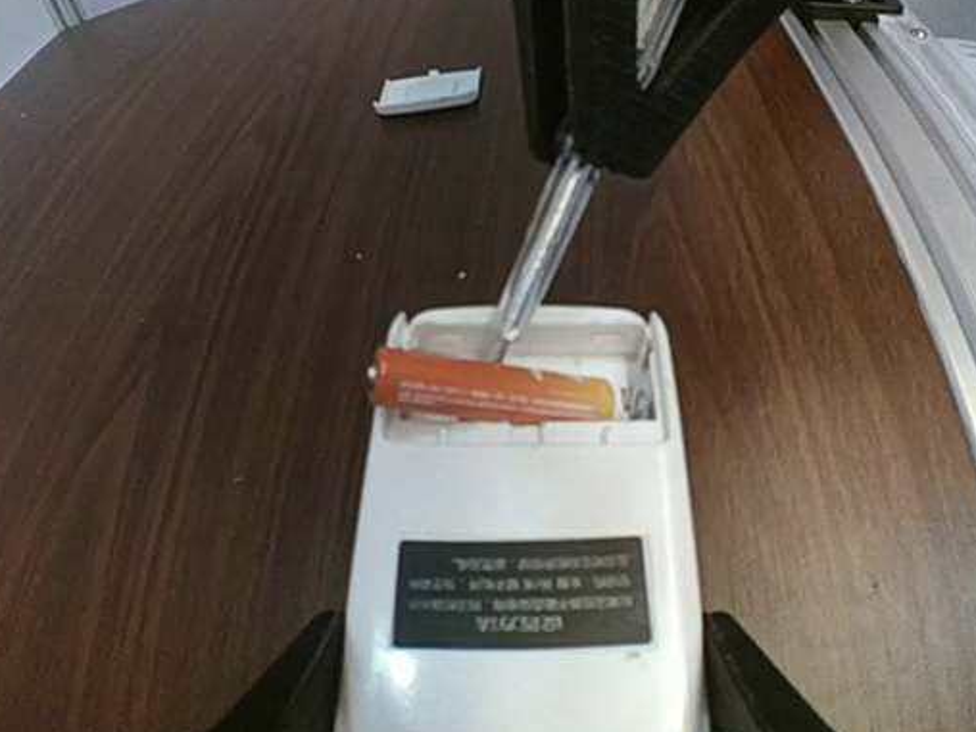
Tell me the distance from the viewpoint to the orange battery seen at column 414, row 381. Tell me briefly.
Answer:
The orange battery seen at column 414, row 381 appears at a camera distance of 10.8 cm.
